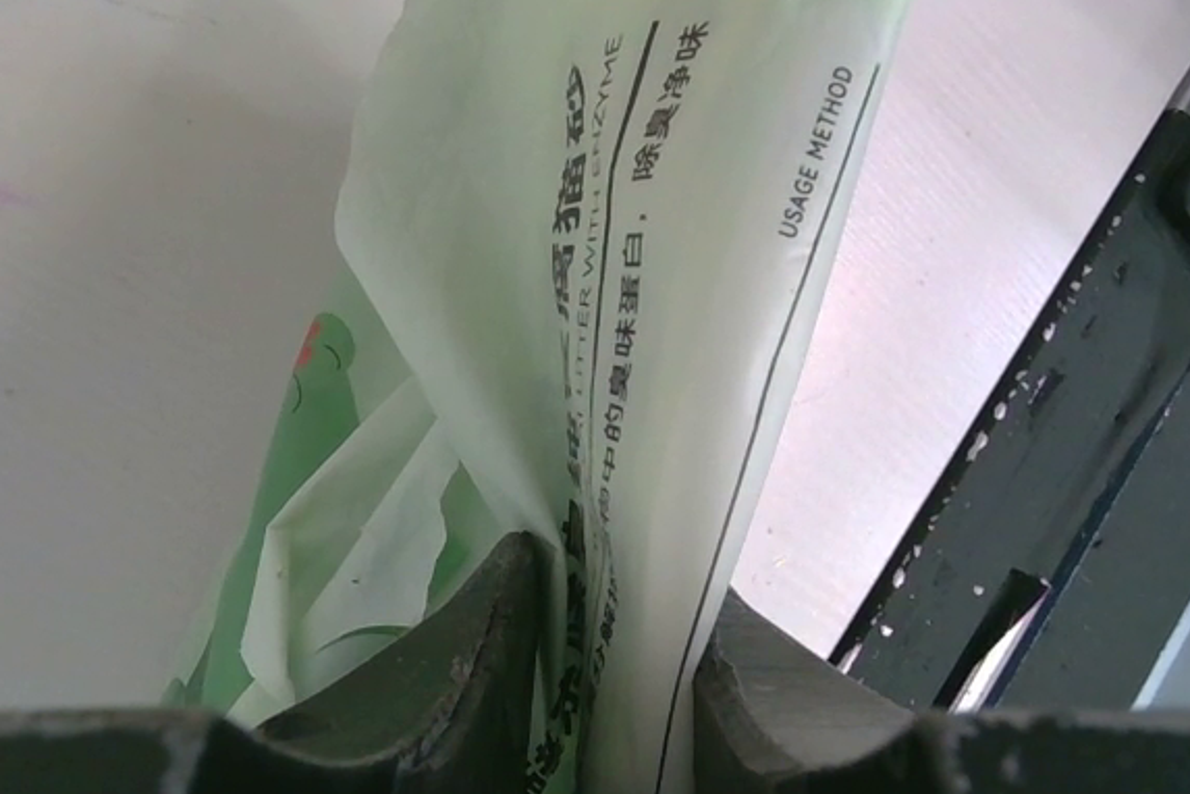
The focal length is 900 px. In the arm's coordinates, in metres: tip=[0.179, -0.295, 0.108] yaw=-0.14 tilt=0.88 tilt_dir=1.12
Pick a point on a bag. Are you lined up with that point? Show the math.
Bag: pixel (617, 111)
Where the gripper would land if lowered vertically: (473, 491)
Error right in the picture ≈ -0.010 m (as if seen from straight overhead; perspective puts the point's pixel right of the landing spot)
Error up in the picture ≈ 0.060 m
Picture right, in the arm's axes = (cos(yaw), sin(yaw)) = (cos(-0.14), sin(-0.14)) = (0.990, -0.140)
Picture up, in the arm's axes = (-sin(yaw), cos(yaw)) = (0.140, 0.990)
Move = error right × picture right + error up × picture up = -0.010 × (0.990, -0.140) + 0.060 × (0.140, 0.990) = (-0.001, 0.061) m
Target = tip + move = (0.179, -0.295) + (-0.001, 0.061) = (0.178, -0.234) m
Length of the move = √((-0.001)² + 0.061²) = 0.061 m
Lined up (within 0.02 m)? 0.061 ≥ 0.02, so no
